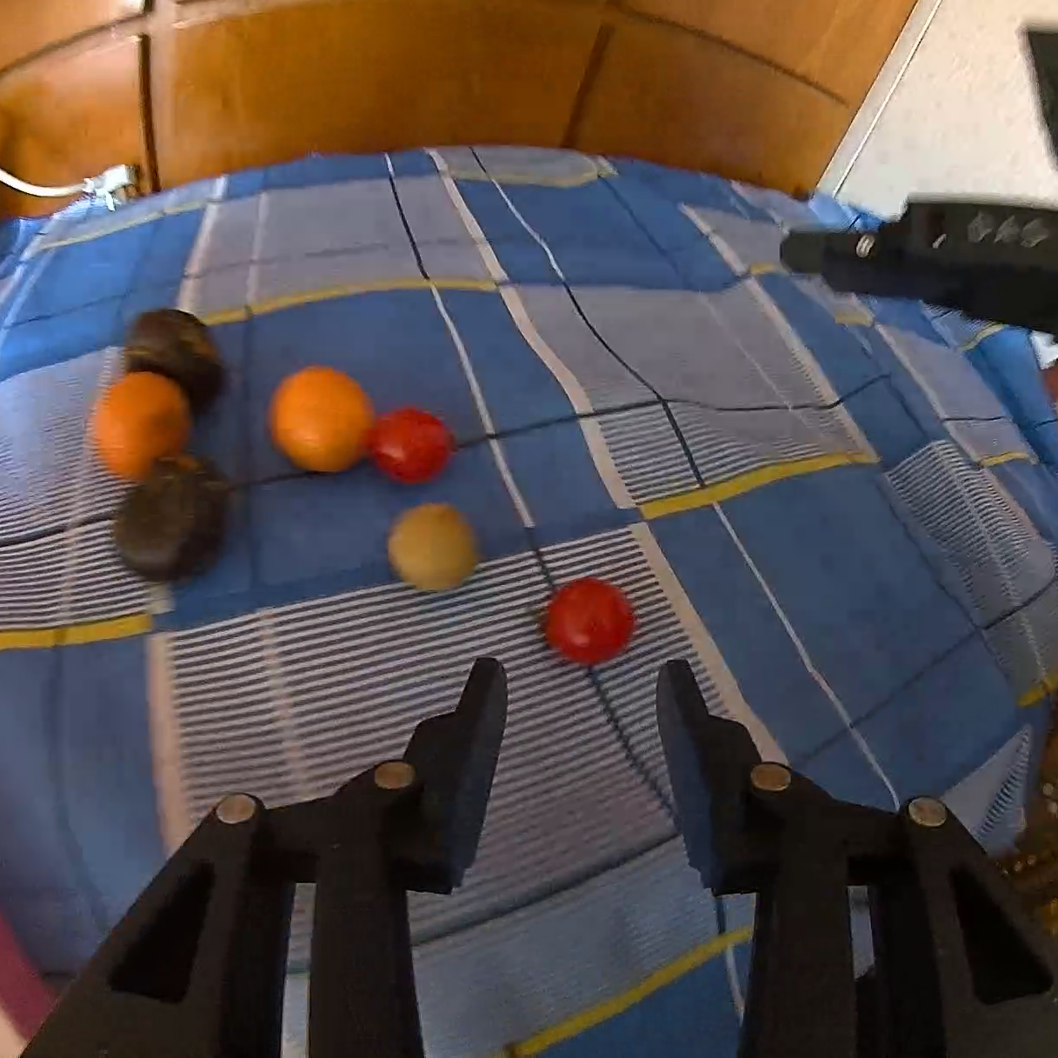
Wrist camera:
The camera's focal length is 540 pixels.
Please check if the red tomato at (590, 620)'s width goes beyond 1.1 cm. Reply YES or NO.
YES.
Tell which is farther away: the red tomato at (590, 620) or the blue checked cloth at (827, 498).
blue checked cloth
